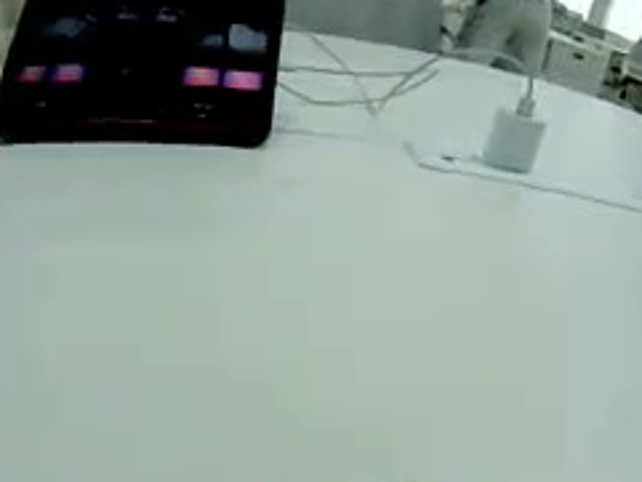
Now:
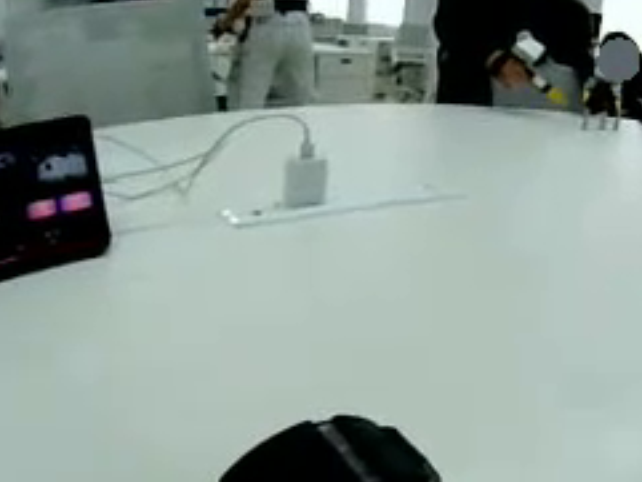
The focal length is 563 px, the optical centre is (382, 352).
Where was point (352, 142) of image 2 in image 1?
[573, 121]
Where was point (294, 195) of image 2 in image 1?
[496, 153]
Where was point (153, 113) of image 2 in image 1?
[368, 37]
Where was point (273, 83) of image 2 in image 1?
[501, 54]
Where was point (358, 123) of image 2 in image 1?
[581, 106]
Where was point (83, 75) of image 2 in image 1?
out of view
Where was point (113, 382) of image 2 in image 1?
[197, 291]
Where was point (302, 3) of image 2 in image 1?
out of view
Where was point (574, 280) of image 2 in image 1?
out of view
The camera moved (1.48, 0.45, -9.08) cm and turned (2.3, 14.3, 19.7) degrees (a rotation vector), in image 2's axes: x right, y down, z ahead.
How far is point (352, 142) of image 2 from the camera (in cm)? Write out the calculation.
Same point in image 1: (573, 121)
Lens distortion: too large to triangulate
Depth by eye: about 86.8 cm
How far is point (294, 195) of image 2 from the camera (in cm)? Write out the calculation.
Same point in image 1: (496, 153)
Lens distortion: too large to triangulate
Depth by eye: about 56.9 cm
